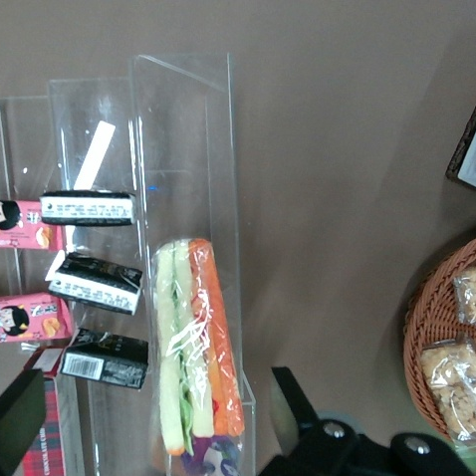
To center on the sandwich located at (194, 350), the arm must translate right.
To center on the wicker basket located at (421, 333), the arm must translate right.
Looking down the gripper's axis, the fingertips are behind the sandwich located at (194, 350) by 9.2 cm.
